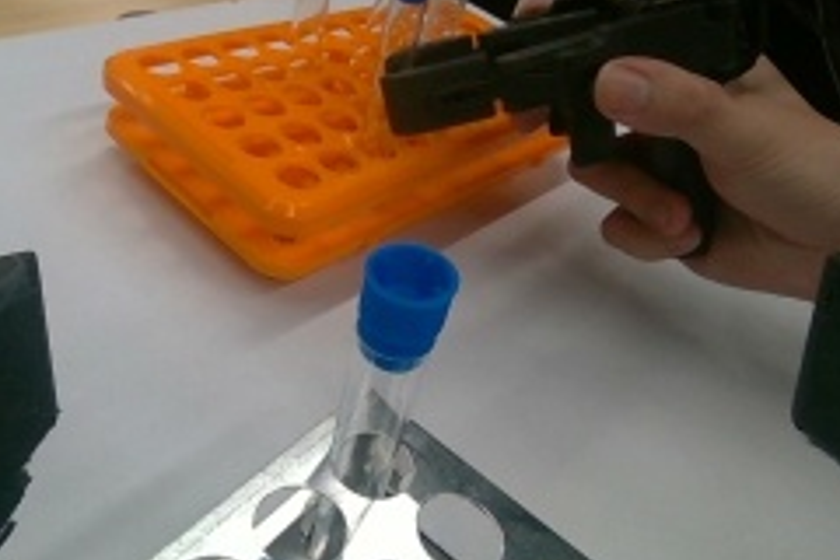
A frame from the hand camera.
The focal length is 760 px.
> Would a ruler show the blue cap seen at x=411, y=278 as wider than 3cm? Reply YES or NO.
NO
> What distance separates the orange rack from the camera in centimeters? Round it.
31cm
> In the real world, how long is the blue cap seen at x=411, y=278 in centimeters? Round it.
2cm
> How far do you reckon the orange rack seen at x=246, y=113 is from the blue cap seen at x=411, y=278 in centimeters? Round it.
20cm
